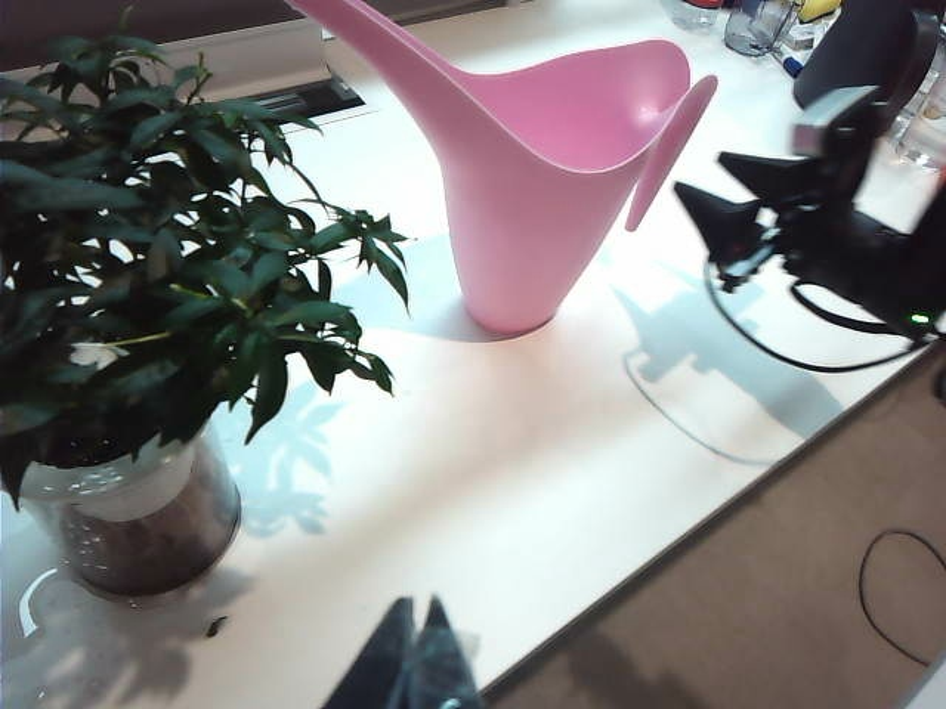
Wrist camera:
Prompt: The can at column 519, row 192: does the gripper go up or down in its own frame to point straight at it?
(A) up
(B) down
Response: (B) down

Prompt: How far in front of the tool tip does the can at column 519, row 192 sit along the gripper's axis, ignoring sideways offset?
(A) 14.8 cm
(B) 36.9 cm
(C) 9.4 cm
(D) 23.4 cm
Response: (B) 36.9 cm

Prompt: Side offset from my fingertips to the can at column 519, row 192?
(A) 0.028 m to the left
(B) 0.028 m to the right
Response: (B) 0.028 m to the right

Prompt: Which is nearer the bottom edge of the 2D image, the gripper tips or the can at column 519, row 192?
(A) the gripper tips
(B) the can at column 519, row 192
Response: (A) the gripper tips

